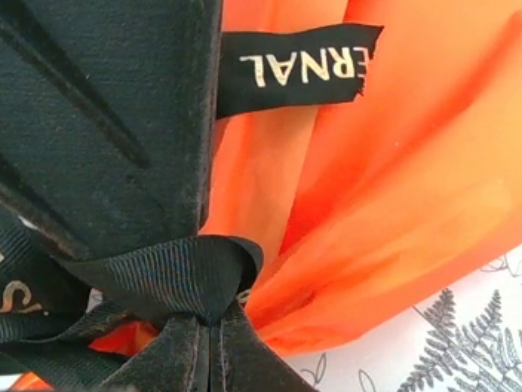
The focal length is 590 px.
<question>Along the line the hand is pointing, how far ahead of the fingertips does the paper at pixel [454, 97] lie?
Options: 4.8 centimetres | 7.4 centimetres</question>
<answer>7.4 centimetres</answer>
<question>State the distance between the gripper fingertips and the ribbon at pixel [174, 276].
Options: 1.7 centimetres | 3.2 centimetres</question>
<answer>3.2 centimetres</answer>
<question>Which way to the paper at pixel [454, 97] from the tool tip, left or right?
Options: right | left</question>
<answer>right</answer>
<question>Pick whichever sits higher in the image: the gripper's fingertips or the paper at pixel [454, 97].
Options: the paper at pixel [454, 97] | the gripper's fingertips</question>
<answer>the paper at pixel [454, 97]</answer>
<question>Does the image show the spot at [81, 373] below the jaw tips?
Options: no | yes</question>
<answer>yes</answer>
